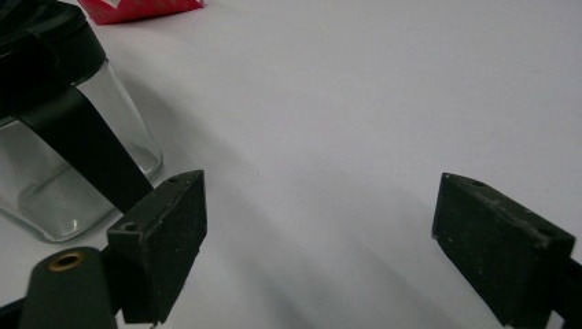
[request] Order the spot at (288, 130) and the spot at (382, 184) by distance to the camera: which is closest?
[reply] spot at (382, 184)
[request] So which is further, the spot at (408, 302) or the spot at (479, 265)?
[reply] spot at (408, 302)
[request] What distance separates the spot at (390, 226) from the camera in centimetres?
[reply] 13.5
